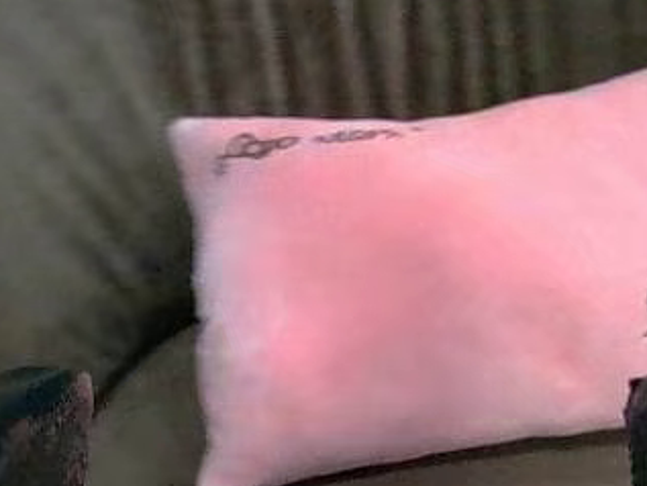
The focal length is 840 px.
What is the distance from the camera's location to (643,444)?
0.320 feet

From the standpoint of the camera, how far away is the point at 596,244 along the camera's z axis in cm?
50.6

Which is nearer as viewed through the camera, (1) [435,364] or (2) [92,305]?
(1) [435,364]

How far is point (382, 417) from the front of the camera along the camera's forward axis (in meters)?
0.489

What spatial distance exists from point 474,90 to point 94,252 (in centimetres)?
30.1

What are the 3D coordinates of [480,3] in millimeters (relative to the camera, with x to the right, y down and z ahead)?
(112, -170, 618)

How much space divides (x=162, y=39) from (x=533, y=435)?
14.38 inches

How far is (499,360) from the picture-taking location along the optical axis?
490mm

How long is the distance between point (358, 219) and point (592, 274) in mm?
143

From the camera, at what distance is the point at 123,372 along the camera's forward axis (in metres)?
0.632

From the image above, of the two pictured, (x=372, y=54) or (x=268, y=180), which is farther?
(x=372, y=54)

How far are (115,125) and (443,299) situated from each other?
0.851ft

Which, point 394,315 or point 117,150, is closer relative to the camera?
point 394,315

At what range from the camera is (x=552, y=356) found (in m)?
0.492

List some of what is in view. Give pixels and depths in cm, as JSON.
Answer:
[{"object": "pink rectangular pillow", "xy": [452, 278], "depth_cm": 49.4}]

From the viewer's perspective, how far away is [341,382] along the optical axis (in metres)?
0.489

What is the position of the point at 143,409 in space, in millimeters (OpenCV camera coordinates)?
(-131, 122, 597)

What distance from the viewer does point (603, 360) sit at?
1.621 feet
